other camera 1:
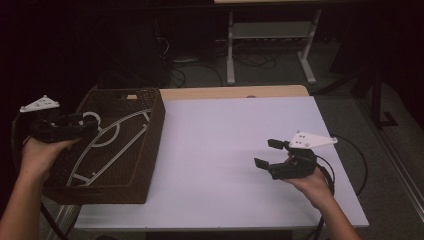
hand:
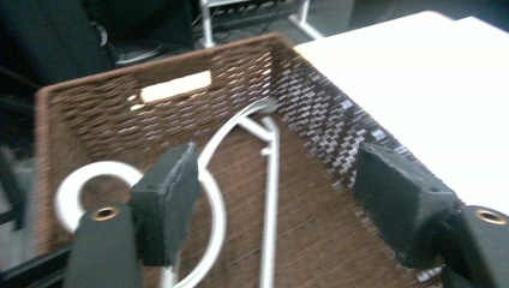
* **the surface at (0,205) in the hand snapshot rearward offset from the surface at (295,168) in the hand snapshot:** 57.7 cm.
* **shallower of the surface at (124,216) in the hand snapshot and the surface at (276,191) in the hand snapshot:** The surface at (124,216) in the hand snapshot.
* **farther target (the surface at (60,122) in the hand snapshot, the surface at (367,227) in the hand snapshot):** The surface at (367,227) in the hand snapshot.
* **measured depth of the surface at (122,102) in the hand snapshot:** 28.6 cm.
